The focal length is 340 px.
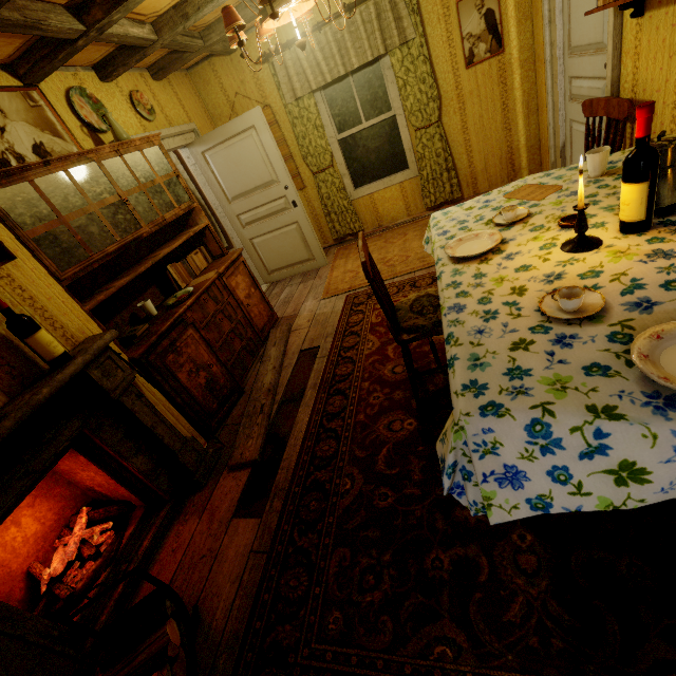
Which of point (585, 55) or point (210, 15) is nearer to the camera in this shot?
point (585, 55)

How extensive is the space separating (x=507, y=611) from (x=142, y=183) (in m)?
3.69

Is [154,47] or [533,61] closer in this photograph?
[154,47]

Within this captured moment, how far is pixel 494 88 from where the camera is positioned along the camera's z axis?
4.12 metres

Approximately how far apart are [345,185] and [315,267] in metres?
1.32

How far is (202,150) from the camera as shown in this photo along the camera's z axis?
14.2 feet

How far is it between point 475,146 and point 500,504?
482 centimetres

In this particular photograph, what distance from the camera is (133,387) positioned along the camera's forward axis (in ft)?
7.15

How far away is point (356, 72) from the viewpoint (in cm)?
433

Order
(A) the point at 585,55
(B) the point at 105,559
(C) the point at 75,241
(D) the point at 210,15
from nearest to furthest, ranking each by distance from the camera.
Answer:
(B) the point at 105,559 → (C) the point at 75,241 → (A) the point at 585,55 → (D) the point at 210,15

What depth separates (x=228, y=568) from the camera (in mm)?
1884

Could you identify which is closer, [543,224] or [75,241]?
[543,224]

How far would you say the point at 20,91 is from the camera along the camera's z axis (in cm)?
257

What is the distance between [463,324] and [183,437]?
2.10 metres

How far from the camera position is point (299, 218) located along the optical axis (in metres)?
4.64

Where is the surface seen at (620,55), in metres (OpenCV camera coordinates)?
(1.93, -1.93, 2.31)

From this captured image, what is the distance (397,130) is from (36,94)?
387 centimetres

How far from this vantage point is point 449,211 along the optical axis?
96.1 inches

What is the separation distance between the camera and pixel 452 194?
480 centimetres

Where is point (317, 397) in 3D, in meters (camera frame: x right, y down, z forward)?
(-0.17, 0.48, 2.74)

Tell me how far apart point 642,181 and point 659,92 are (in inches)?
53.3

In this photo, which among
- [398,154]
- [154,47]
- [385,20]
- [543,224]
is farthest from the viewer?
[398,154]

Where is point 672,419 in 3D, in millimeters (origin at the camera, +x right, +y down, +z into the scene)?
(800, 196, 809)
